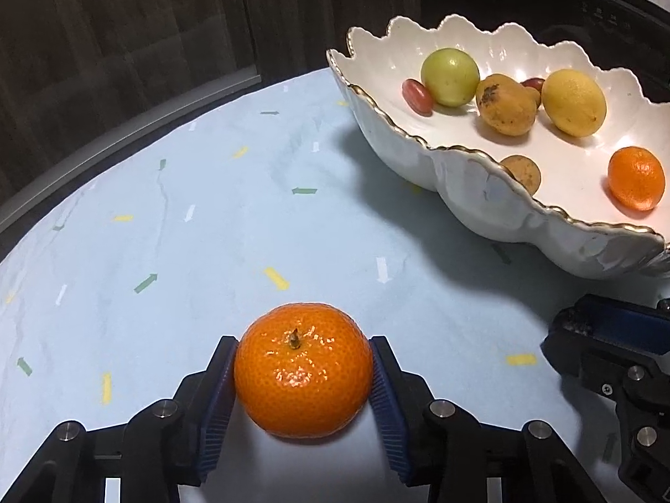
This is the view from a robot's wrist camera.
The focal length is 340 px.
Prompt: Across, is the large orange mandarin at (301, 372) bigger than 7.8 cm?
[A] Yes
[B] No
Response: [B]

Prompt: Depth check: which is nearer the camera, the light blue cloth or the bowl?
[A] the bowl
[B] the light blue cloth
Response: [A]

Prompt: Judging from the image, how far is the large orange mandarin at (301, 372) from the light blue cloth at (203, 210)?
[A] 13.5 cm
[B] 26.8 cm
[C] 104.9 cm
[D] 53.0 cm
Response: [A]

